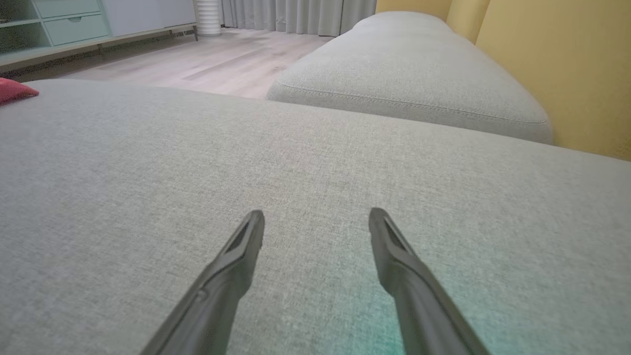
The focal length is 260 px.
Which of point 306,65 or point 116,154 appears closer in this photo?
point 116,154

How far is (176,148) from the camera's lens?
0.657ft

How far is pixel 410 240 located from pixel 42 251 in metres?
0.18

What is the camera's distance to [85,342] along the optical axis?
3.50 inches

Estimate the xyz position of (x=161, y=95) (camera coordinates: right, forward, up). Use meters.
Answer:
(-0.183, 0.312, 0.097)

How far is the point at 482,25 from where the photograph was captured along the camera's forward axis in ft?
3.97

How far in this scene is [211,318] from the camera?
6.2 centimetres

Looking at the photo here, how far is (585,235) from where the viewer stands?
145mm

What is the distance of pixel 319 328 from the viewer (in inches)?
3.79

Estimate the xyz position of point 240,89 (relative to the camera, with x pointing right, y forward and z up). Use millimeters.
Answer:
(-441, 1567, 521)

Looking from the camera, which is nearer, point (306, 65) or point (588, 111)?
point (588, 111)

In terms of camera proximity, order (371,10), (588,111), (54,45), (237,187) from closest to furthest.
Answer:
(237,187)
(588,111)
(54,45)
(371,10)

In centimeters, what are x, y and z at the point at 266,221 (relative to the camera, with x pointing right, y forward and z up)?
(-2.7, 14.0, -2.4)

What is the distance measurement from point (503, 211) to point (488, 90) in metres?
0.44

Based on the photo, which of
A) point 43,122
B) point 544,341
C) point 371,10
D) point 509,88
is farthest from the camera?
point 371,10

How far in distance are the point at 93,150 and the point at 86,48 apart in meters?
2.47

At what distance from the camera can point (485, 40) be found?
43.04 inches

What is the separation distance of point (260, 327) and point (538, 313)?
11.7cm

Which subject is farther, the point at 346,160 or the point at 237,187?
the point at 346,160

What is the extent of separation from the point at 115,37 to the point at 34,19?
553 mm

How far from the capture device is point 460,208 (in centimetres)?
15.6

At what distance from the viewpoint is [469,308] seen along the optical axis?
10.5 cm

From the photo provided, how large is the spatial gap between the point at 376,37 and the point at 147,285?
3.142 feet
